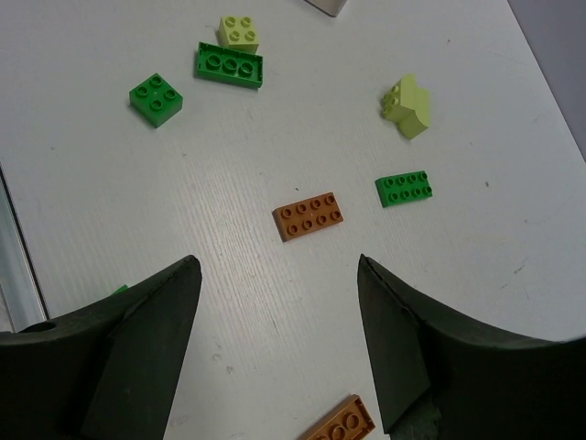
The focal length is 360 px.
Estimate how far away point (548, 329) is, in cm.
43.2
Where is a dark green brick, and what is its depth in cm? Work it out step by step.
Pixel: (156, 100)
Endpoints: (141, 114), (170, 85)
Apparent span = sqrt((170 - 141)^2 + (114 - 85)^2) = 41 px
True span: about 3.5 cm
Distance from the camera = focal length * true span / apparent span = 360 * 3.5 / 41 = 30.7 cm
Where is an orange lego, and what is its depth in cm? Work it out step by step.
Pixel: (308, 215)
Endpoints: (303, 201), (313, 231)
Apparent span = sqrt((313 - 303)^2 + (231 - 201)^2) = 32 px
True span: about 3.0 cm
Distance from the camera = focal length * true span / apparent span = 360 * 3.0 / 32 = 33.8 cm
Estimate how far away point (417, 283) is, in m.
0.38
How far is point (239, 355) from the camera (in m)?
0.30
